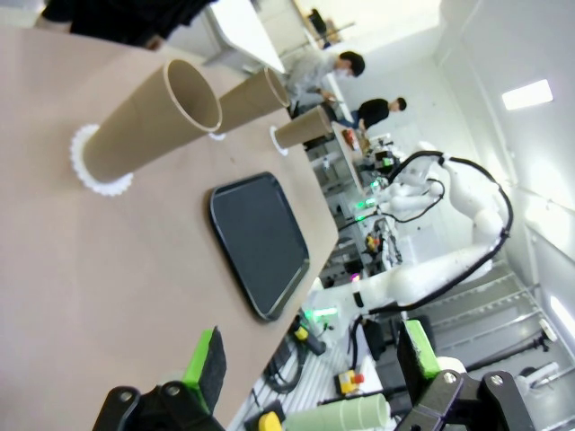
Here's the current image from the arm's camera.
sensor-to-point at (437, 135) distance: 4.7 m
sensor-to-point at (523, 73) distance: 2.3 m
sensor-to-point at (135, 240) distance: 0.4 m
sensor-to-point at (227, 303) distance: 0.5 m
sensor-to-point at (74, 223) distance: 0.3 m
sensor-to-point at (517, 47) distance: 2.2 m
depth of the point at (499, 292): 3.9 m
